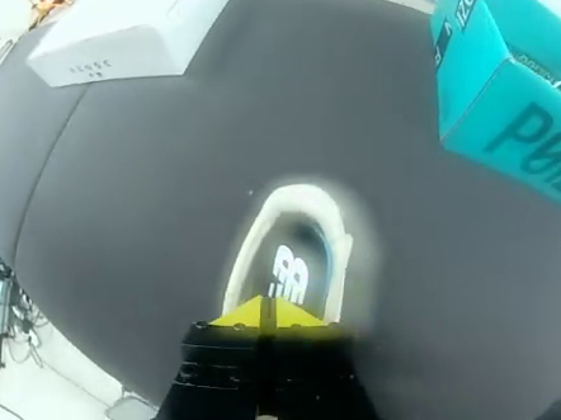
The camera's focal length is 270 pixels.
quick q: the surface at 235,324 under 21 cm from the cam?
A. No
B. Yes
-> B
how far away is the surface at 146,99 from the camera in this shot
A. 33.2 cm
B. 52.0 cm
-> A
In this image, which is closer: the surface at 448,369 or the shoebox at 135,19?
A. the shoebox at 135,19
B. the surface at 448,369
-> B
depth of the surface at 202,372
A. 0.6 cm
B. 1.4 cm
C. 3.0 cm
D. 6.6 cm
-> D
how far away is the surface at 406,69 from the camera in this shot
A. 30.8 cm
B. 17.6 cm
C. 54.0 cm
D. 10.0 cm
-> A
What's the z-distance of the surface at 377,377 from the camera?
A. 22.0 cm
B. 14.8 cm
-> A
